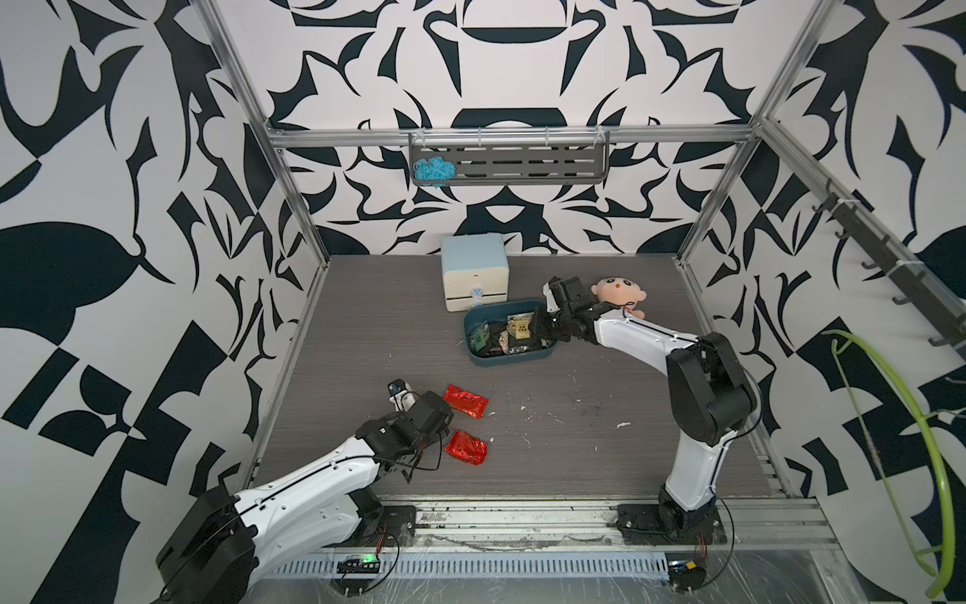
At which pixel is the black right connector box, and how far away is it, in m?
(685, 576), 0.725 m
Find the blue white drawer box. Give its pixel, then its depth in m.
(476, 269), 0.984 m
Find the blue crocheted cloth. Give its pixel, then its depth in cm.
(435, 170), 92.5 cm
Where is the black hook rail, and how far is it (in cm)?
(934, 305), 54.8 cm
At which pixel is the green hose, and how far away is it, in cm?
(837, 346), 71.9 cm
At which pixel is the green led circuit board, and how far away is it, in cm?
(370, 563), 74.0 cm
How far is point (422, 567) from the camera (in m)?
0.714
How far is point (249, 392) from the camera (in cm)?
90.6
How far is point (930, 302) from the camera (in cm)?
55.5
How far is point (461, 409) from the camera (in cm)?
89.4
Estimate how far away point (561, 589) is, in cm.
69.2
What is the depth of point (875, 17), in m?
0.661
